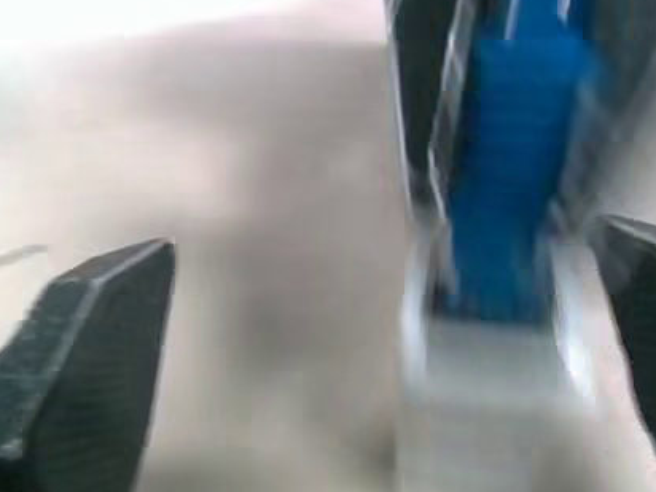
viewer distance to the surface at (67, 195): 0.131 meters
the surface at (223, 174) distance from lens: 0.135 meters
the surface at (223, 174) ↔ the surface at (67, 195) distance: 0.033 meters
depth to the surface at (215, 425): 0.094 meters
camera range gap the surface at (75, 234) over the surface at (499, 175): 0.048 meters
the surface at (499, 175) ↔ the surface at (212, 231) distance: 0.064 meters
